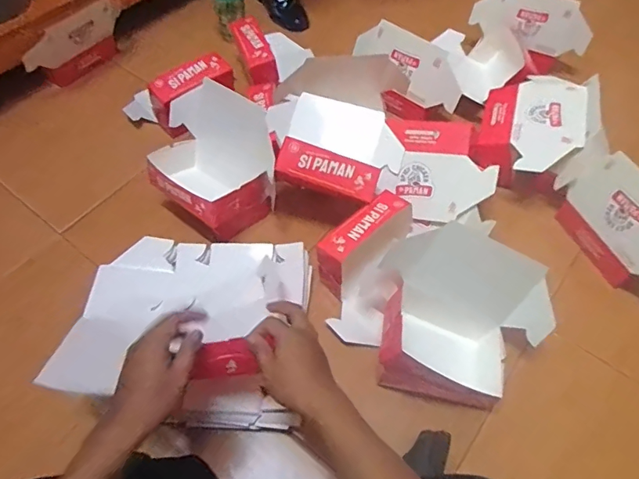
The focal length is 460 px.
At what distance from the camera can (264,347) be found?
54.0 cm

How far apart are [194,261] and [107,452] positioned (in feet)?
1.34

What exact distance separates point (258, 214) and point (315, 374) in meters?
0.43

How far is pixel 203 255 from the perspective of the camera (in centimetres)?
81.0

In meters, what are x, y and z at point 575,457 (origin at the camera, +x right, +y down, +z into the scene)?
(0.392, 0.333, 0.708)

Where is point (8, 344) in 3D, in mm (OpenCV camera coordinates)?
(-532, 180, 792)

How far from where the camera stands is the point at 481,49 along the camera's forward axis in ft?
3.71

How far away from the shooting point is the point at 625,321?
783 millimetres

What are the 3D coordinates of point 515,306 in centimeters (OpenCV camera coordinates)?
(29.5, 10.1, 69.6)

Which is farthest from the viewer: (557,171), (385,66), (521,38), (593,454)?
(521,38)

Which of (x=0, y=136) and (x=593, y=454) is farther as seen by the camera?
(x=0, y=136)

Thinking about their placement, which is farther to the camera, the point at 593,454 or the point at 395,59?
the point at 395,59

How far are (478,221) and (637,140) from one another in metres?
0.51

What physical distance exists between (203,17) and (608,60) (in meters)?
1.09

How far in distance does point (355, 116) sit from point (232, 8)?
50.2 cm

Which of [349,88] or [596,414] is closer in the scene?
[596,414]

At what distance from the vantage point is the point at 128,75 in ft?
4.06

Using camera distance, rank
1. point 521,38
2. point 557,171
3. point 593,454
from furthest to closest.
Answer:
point 521,38
point 557,171
point 593,454

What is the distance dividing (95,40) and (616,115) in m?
1.24

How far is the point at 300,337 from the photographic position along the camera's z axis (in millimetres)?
558

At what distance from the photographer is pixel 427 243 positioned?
2.223 ft

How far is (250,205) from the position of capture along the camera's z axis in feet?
2.80

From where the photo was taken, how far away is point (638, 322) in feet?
2.57
